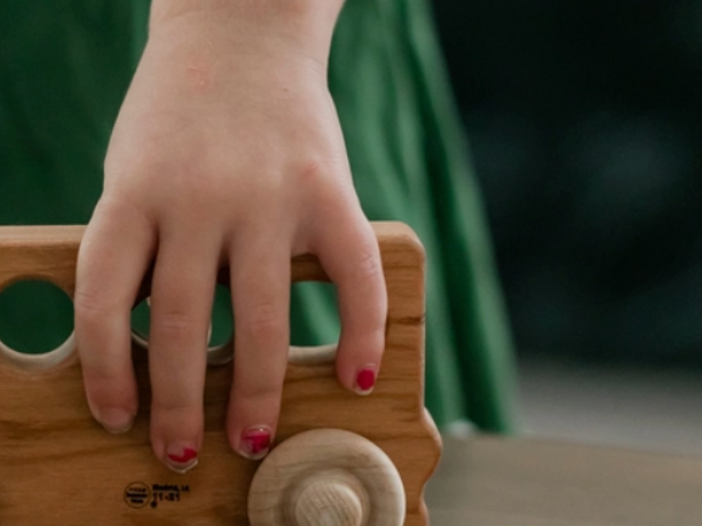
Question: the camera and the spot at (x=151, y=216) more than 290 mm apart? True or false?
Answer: true

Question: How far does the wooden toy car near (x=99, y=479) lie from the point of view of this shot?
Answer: 640 mm

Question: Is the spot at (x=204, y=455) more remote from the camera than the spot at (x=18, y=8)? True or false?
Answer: false

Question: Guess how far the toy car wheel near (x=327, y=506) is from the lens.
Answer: 626 mm

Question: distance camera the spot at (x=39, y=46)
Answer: 830 mm

